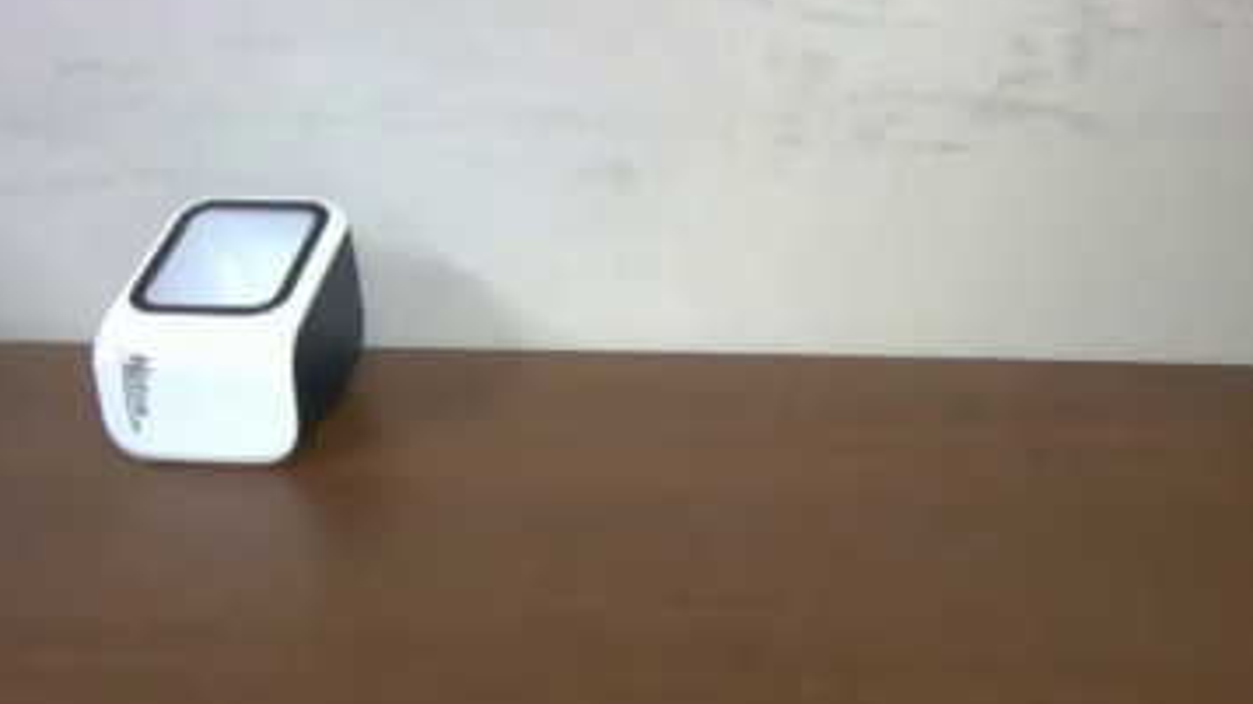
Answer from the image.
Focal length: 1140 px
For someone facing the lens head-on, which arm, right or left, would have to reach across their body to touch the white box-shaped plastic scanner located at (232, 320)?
Left.

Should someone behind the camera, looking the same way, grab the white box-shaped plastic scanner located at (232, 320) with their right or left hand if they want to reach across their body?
Right.

